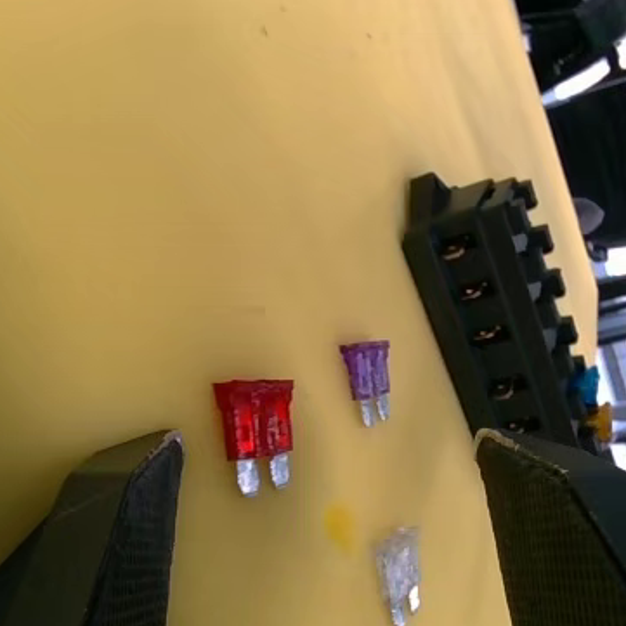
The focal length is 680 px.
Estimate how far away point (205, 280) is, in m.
0.112
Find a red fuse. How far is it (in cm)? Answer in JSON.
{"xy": [254, 420], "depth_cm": 11.1}
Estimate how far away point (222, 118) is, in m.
0.125
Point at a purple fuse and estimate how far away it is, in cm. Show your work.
Position in the image: (366, 370)
Edges: (364, 342), (367, 425)
Apparent span = √((367 − 364)² + (425 − 342)²) = 83 px
True span ≈ 1.8 cm
Depth = focal length × true span ÷ apparent span = 680 × 1.8 ÷ 83 = 14.7 cm
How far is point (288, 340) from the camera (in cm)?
13.0
